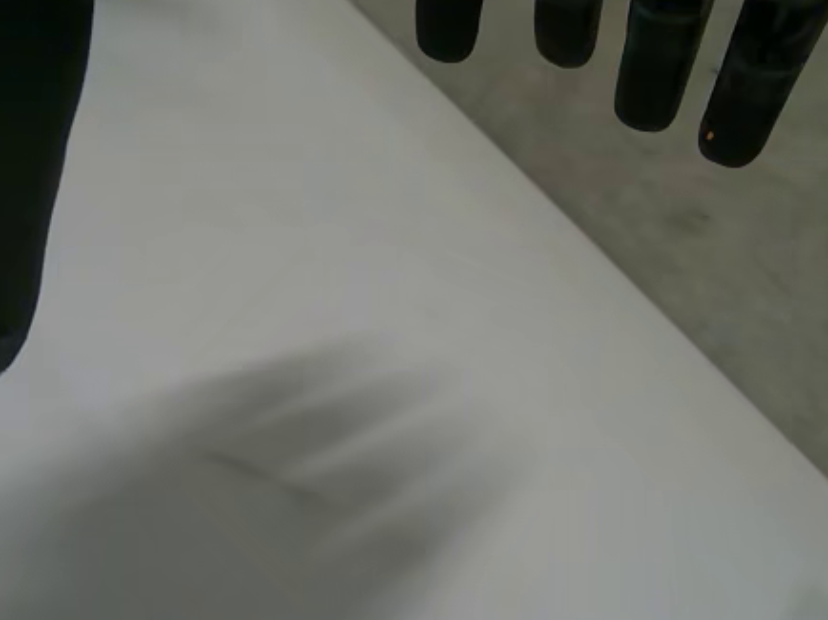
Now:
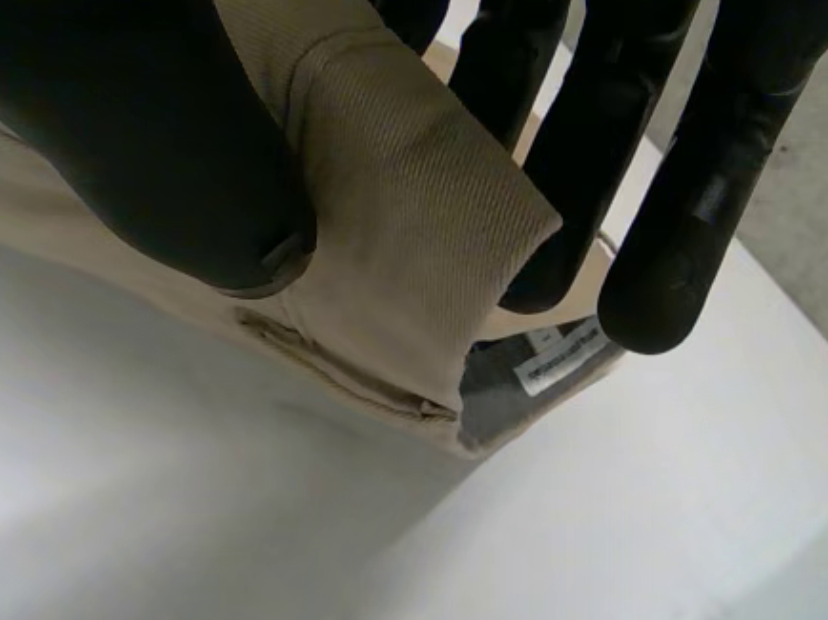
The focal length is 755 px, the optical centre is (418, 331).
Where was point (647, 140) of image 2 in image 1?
[558, 212]
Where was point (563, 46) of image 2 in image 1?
[468, 124]
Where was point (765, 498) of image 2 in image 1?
[743, 561]
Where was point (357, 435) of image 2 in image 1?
[309, 493]
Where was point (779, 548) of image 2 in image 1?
[769, 614]
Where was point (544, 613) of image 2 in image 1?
out of view
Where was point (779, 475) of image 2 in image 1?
[749, 536]
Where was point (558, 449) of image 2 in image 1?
[534, 509]
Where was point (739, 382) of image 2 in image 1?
[690, 441]
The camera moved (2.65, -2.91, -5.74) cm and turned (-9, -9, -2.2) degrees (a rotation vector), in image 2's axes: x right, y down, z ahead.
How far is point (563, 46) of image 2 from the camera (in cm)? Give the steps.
In image 1: (468, 124)
Lens distortion: small
Corrected for the turn = (468, 124) rotated by (9, 9, 2.2) degrees = (607, -13)
Disparity in y = -13 - 46 = -59 px
Pixels from centre = -13 - 331 = -344 px
Depth = (focal length · move down - pixels from centre · move ahead) / disparity = (755 · (-2.91) - (-344) · (-5.74)) / (-59) = (-2197.05 - 1974.56) / (-59) = -4171.61 / (-59) = 70.7 cm
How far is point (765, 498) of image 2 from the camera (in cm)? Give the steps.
In image 1: (743, 561)
Lens distortion: small
Corrected for the turn = (743, 561) rotated by (9, 9, 2.2) degrees = (872, 465)
Disparity in x = 872 - 765 = 107 px
Pixels from centre = 872 - 418 = 454 px
Depth = (focal length · move right - pixels from centre · move ahead) / disparity = (755 · 2.65 - 454 · (-5.74)) / 107 = (2000.75 - (-2605.96)) / 107 = 4606.71 / 107 = 43.1 cm
